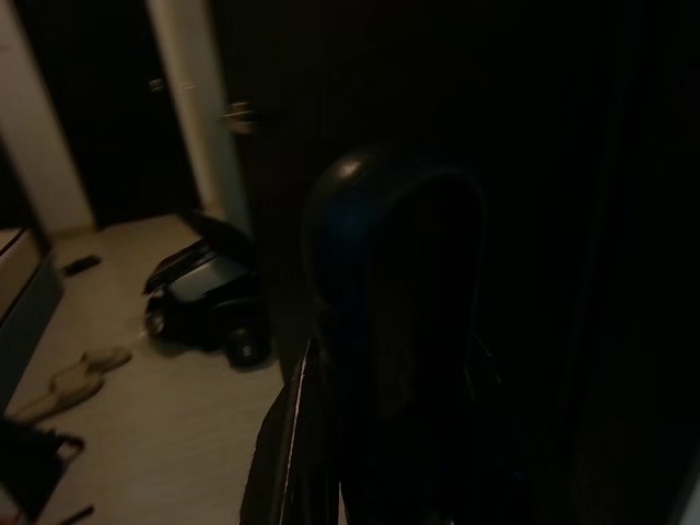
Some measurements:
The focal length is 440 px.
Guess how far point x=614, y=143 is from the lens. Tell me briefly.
The camera is separated from point x=614, y=143 by 420 millimeters.
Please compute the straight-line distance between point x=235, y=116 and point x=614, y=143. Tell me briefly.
The distance from point x=235, y=116 to point x=614, y=143 is 674 millimeters.
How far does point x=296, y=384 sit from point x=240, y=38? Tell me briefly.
Point x=296, y=384 lies at a distance from point x=240, y=38 of about 844 millimeters.
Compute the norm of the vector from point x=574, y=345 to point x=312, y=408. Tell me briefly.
Taking depth into account, point x=574, y=345 and point x=312, y=408 are 538 millimeters apart.
